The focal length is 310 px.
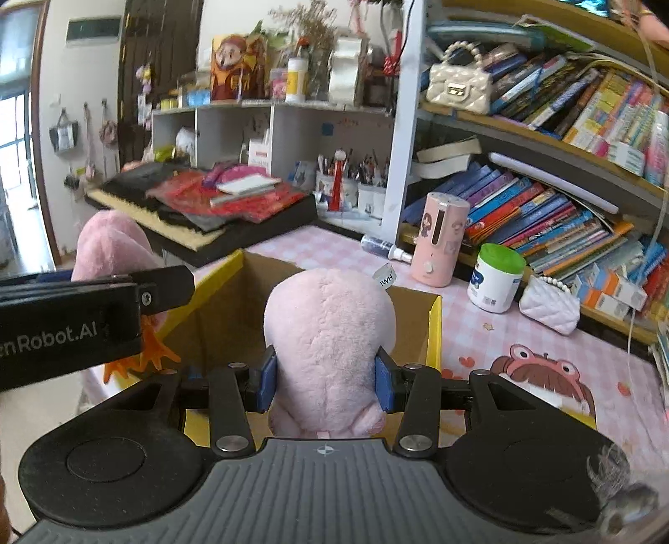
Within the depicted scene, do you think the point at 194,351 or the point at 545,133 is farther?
the point at 545,133

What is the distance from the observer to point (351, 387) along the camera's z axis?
0.110 metres

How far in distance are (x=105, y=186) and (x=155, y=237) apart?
62.5 centimetres

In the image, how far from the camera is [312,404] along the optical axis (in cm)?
11.0

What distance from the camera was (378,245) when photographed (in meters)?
0.661

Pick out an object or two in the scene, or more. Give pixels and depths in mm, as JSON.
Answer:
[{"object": "pink checked tabletop", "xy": [473, 335], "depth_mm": 454}, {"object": "small white quilted purse", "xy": [550, 304], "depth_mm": 458}, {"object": "open cardboard box", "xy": [433, 331], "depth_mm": 285}, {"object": "bookshelf", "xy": [544, 138], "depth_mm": 436}]

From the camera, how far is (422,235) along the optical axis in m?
0.562

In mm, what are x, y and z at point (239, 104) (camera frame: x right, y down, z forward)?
(-266, -551, 861)

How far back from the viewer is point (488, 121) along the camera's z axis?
19.09 inches

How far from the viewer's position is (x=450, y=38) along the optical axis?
467mm

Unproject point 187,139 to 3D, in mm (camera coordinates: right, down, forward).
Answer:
(-601, -611, 1192)

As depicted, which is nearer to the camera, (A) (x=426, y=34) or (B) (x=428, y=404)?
(B) (x=428, y=404)

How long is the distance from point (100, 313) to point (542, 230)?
73.0 cm

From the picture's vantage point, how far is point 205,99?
38.13 inches

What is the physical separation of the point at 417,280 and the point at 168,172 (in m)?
0.956

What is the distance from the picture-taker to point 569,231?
511 mm

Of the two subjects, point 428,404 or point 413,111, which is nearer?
point 428,404

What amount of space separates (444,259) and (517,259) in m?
0.142
